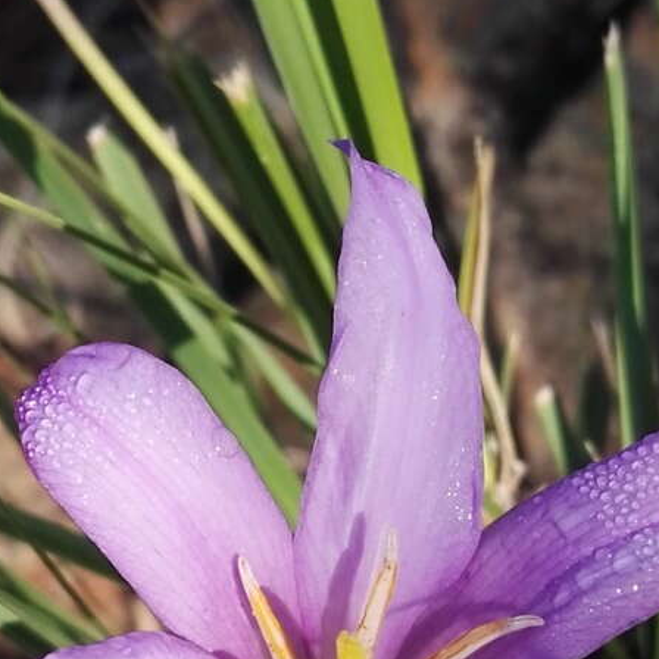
How much distance lies between the point at (109, 425) and the purple petal at (392, 417), point to point?
=> roughly 2.7 centimetres
The purple petal at (392, 417) — depth?
=> roughly 19.9 centimetres
Tell me the distance between the camera and the point at (109, 425).
=> roughly 18.6 centimetres
